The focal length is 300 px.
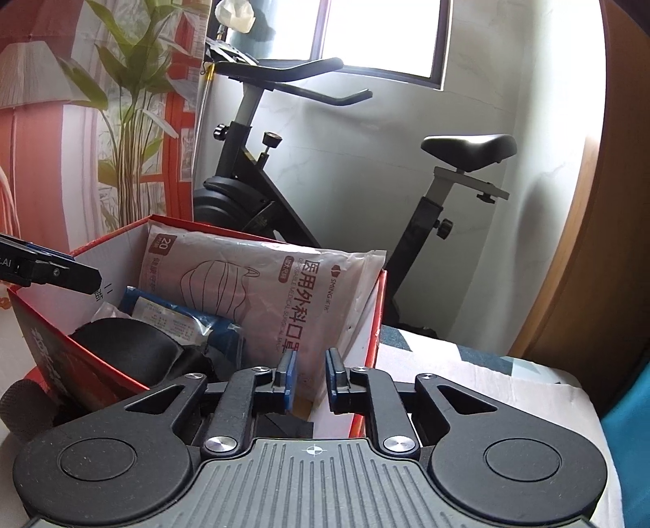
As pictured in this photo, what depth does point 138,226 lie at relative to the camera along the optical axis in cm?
33.0

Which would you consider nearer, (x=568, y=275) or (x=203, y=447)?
(x=203, y=447)

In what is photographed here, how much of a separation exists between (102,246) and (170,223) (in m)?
0.094

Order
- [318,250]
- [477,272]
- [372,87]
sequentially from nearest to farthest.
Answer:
[318,250]
[372,87]
[477,272]

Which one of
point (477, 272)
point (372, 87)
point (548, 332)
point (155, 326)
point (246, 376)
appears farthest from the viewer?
point (477, 272)

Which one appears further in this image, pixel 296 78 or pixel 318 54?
pixel 318 54

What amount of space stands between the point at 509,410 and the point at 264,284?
0.826 feet

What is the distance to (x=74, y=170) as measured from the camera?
16.74 inches

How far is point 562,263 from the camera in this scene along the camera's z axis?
14.60 inches

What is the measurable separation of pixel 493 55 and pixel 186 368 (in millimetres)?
1174

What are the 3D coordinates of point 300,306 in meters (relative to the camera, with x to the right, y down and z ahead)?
(-0.012, 0.022, 0.291)

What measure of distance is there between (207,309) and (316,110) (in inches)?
36.43

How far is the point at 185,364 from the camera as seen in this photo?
8.94 inches

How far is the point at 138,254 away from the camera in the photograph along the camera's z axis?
1.107ft

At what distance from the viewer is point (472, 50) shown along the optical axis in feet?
2.228

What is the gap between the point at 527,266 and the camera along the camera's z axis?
0.539m

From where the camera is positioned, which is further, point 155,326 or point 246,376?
point 155,326

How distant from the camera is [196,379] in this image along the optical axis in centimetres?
9.2

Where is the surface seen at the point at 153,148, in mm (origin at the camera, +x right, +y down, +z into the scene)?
(-379, -322, 601)

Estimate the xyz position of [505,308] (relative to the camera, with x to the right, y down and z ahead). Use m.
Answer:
(0.458, 0.060, 0.613)

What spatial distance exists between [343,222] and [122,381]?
1014 mm

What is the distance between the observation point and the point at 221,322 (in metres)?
0.270

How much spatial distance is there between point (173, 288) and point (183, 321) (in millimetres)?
59
